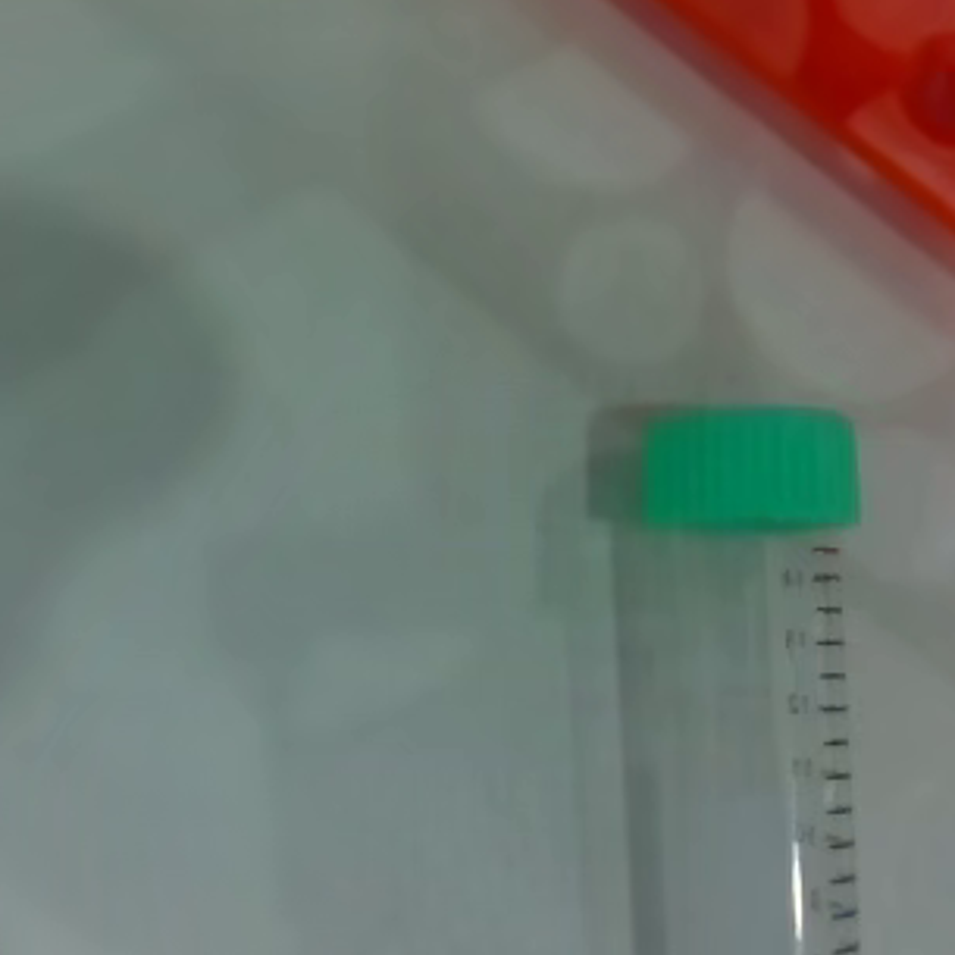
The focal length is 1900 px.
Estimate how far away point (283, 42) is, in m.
0.199
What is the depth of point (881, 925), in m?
0.193
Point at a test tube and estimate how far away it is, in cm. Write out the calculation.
Position in the image: (727, 565)
Edges: (626, 742), (851, 739)
Size in the image = sqrt((851 - 626)^2 + (742 - 739)^2) = 225 px
Real size ≈ 2.4 cm
Distance = focal length * real size / size in the image = 1900 * 2.4 / 225 = 20.3 cm
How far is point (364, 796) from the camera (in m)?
0.185
